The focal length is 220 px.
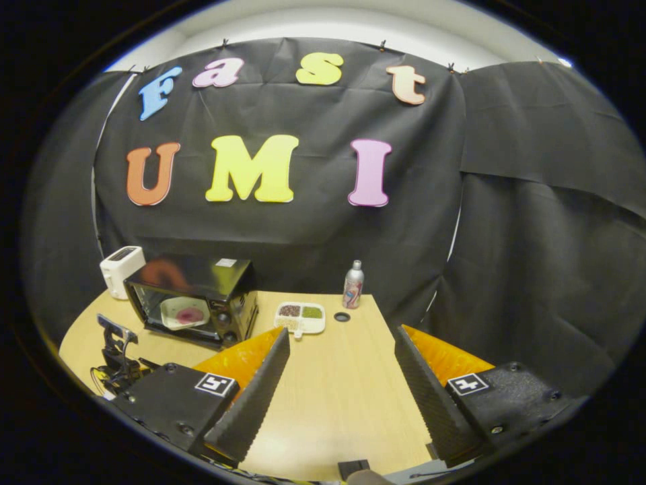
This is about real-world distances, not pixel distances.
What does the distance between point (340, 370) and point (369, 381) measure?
0.269 ft

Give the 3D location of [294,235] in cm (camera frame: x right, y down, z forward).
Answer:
(-11.3, -3.2, 84.0)

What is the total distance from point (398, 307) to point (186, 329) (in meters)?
0.932

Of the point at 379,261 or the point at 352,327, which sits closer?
the point at 352,327

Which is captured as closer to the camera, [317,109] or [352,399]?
[352,399]

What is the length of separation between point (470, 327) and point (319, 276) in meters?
0.714

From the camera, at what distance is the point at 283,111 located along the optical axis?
700 millimetres

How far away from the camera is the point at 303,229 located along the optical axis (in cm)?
83.7

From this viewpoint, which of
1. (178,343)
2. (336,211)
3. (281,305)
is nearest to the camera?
(178,343)

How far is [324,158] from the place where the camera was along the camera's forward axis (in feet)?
2.532

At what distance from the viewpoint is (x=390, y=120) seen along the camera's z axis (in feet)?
2.412

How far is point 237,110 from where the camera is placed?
67.1 centimetres

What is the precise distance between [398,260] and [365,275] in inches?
6.51

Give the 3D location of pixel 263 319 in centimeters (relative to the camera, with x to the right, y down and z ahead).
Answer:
(-19.5, 27.8, 63.2)

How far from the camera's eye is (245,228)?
2.684ft

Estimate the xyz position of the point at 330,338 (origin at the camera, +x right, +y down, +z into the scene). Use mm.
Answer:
(16, 315, 567)

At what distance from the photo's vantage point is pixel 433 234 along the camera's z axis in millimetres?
882

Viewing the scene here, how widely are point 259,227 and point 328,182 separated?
33.4cm

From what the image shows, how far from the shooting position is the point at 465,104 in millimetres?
680

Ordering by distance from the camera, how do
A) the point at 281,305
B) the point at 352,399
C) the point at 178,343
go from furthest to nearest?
the point at 281,305 → the point at 178,343 → the point at 352,399

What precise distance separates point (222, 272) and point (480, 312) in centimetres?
94.8

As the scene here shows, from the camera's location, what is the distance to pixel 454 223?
2.857 ft

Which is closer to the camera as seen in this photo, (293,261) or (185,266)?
(185,266)
